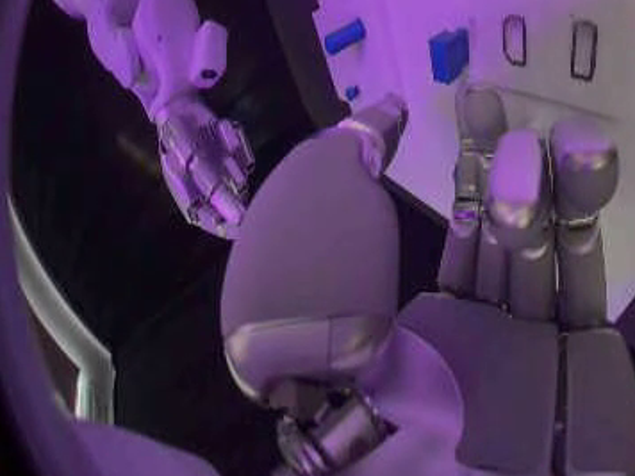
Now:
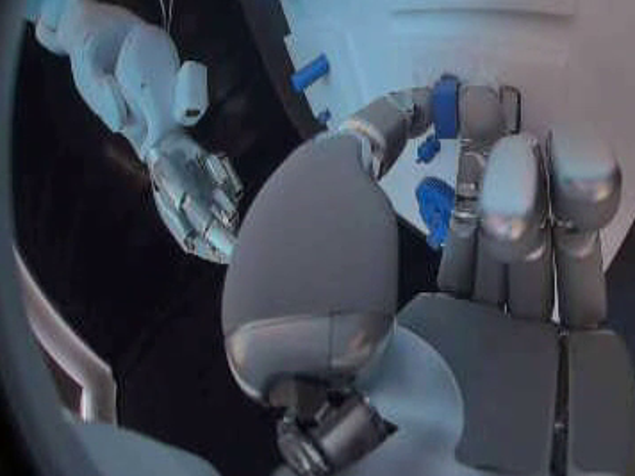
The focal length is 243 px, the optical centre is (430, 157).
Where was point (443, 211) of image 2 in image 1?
hidden
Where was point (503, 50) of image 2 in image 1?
out of view
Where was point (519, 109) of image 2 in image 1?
[595, 48]
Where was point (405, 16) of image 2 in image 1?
out of view
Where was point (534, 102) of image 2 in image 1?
[607, 41]
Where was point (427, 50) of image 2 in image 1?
out of view
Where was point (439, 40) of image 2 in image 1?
out of view
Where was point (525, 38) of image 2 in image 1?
out of view
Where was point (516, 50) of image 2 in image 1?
out of view
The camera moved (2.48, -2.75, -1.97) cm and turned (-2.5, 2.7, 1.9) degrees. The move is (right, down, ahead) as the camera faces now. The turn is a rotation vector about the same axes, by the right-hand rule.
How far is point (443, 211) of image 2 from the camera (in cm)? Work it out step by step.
In image 1: hidden, so can't triangulate
Depth ~ 21.0 cm
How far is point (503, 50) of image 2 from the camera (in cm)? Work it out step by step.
In image 1: out of view, so can't triangulate
Depth ~ 10.6 cm
